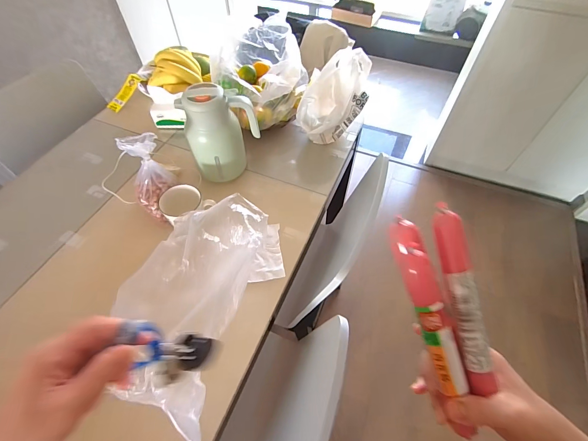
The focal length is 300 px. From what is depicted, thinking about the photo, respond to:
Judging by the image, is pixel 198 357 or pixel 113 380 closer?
pixel 113 380

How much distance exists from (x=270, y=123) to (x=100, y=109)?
63.3 centimetres

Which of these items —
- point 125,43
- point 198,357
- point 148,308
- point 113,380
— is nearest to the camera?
point 113,380

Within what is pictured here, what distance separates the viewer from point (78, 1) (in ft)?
5.53

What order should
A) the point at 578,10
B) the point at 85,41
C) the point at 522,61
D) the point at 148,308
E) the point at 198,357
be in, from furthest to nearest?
the point at 85,41 → the point at 522,61 → the point at 578,10 → the point at 148,308 → the point at 198,357

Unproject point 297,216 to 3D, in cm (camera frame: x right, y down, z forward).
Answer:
(0.9, -1.3, 83.9)

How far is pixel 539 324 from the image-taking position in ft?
4.46

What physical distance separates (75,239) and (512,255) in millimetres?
1903

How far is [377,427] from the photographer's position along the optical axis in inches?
45.10

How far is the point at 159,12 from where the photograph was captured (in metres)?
1.80

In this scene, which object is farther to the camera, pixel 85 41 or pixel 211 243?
pixel 85 41

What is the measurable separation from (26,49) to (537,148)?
2.77 m

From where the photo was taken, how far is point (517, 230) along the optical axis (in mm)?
1646

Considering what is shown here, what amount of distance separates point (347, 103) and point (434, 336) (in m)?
0.70

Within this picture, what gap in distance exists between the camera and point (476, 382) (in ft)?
0.79

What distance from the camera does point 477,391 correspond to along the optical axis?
23.7 centimetres

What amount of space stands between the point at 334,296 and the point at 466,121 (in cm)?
115.8

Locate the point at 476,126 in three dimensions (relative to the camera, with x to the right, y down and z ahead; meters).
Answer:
(0.963, -0.499, 1.570)

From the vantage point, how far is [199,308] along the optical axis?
1.599ft

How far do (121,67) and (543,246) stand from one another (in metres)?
2.83

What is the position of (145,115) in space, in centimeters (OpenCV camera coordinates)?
(-48.7, -34.5, 98.0)

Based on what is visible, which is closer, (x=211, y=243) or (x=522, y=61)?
(x=211, y=243)

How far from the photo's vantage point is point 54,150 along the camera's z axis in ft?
2.85
